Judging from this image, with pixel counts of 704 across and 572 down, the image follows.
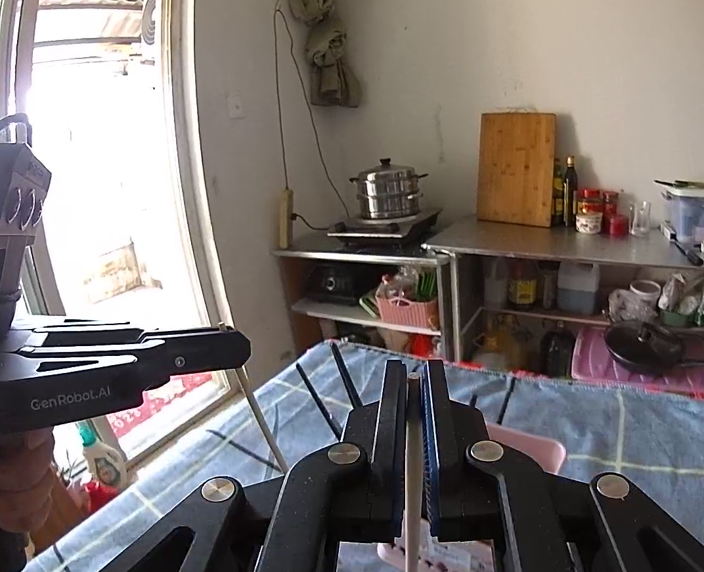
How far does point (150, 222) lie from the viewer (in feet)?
10.546

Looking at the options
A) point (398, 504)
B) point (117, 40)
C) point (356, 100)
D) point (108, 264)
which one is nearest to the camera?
point (398, 504)

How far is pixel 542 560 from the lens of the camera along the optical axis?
47 mm

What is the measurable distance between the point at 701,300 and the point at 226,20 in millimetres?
2044

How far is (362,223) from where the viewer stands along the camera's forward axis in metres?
1.478

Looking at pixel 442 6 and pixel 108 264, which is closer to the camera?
pixel 442 6

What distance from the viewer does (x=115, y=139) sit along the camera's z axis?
2987mm

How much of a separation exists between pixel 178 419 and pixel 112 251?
2.702 meters

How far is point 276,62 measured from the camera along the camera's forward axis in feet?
4.780

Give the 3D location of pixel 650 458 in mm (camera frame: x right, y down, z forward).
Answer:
(347, 215, 354)

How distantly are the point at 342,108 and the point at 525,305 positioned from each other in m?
1.212

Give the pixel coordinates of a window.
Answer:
(83, 92)

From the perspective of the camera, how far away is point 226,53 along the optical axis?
1274 mm

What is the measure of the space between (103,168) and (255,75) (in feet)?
8.494

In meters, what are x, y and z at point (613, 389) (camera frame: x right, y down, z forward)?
(0.372, 0.156, 0.482)

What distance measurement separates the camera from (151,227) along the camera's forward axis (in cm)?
323.7

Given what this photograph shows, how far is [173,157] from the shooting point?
1313 millimetres

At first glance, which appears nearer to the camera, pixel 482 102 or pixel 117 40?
pixel 482 102

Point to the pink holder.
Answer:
(534, 452)
